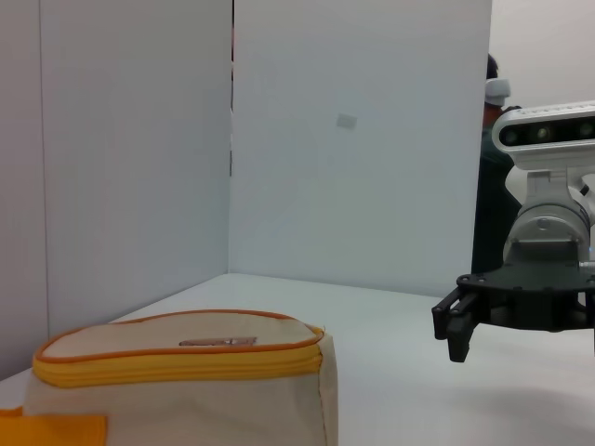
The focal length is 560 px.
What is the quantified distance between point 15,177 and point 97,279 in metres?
0.169

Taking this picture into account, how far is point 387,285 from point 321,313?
0.187 m

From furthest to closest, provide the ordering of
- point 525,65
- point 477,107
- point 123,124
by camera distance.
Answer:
point 525,65, point 477,107, point 123,124

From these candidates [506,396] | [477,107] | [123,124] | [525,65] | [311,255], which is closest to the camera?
[506,396]

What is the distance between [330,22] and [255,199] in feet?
1.005

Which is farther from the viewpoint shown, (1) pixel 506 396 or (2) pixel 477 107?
(2) pixel 477 107

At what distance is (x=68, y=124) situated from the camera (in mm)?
598

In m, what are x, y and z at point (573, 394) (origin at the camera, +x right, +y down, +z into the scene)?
(0.260, 0.156, 0.528)

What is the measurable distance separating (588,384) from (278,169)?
21.85 inches

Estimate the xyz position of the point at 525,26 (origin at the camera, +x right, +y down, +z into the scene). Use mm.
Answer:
(703, -599, 1716)

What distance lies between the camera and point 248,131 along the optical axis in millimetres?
945

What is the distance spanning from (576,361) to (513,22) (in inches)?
54.97

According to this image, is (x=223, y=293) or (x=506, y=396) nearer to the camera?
(x=506, y=396)

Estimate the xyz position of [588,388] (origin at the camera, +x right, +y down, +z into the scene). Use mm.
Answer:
(282, 155, 541)

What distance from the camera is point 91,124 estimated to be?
0.633 meters

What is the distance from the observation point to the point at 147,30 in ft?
2.334

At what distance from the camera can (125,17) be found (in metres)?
0.671

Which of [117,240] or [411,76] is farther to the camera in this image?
[411,76]

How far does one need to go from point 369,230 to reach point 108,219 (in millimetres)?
416

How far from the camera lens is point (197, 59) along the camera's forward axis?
0.830 metres

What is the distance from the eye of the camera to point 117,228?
0.693 m

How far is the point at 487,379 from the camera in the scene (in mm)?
558

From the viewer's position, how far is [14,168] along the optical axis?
0.535 m
